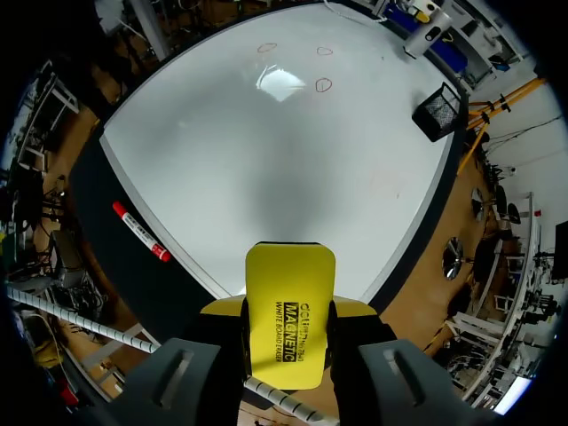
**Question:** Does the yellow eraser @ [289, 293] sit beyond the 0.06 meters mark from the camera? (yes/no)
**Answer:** yes

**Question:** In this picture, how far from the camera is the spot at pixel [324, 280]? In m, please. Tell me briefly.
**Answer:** Around 0.088 meters.

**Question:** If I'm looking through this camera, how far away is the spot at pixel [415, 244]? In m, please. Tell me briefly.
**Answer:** Close to 0.255 meters.

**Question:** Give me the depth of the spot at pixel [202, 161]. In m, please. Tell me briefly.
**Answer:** Somewhere near 0.229 meters.

